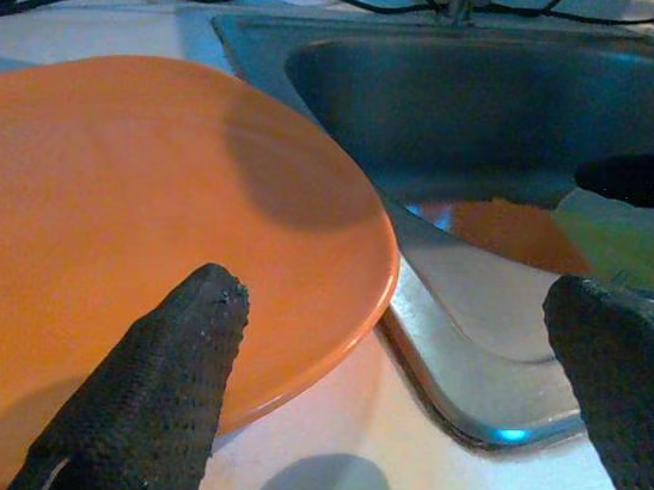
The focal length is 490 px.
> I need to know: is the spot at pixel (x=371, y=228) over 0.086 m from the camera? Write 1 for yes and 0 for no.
1
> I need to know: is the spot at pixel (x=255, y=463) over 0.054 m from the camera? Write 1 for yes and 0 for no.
1
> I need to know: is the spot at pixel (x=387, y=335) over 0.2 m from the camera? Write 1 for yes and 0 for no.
0
